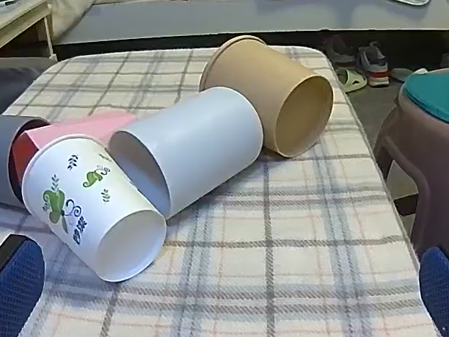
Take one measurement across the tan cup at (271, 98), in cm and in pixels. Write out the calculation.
Real span ≈ 11.4 cm
Opposite edges: (210, 61), (323, 129)
Apparent span = √((323 − 210)² + (129 − 61)²) = 132 px
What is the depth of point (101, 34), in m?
1.560
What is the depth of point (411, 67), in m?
1.786
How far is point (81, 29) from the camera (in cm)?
155.9
